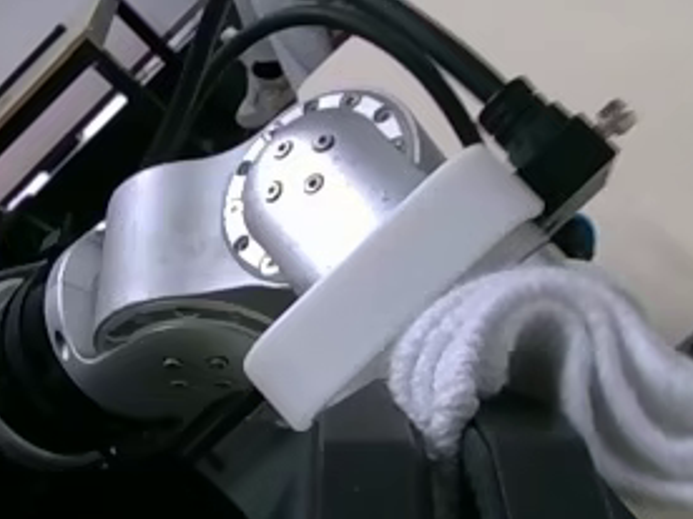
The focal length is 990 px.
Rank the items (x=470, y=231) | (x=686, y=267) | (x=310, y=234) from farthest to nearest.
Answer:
(x=686, y=267)
(x=310, y=234)
(x=470, y=231)

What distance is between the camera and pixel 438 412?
8.1cm

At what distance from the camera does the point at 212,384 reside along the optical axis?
0.27 metres

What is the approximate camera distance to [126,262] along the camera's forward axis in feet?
0.82

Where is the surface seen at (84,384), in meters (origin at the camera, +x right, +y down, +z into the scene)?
(-0.073, 0.035, 0.273)

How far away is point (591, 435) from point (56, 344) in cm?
20.9

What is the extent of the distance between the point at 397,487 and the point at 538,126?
0.08m

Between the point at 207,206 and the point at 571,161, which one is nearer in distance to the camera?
the point at 571,161

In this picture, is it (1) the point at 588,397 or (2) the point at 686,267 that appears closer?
(1) the point at 588,397

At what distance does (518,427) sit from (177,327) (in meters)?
0.18

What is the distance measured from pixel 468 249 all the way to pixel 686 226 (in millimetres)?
175

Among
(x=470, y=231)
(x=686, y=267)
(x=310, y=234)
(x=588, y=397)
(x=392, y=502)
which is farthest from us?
(x=686, y=267)

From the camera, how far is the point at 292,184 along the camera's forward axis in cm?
21.6

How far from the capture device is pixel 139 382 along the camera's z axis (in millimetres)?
268

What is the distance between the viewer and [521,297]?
9.4 centimetres

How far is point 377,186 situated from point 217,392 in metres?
0.10

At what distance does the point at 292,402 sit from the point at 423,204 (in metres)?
0.03

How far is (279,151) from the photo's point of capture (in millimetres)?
225

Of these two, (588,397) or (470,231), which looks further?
(470,231)

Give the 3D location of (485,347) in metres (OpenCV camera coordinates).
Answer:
(0.012, 0.008, 0.086)

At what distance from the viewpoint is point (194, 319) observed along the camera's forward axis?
244 millimetres

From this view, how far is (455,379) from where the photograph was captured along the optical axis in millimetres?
82

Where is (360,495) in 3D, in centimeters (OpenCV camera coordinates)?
(0.1, 1.7, 6.8)
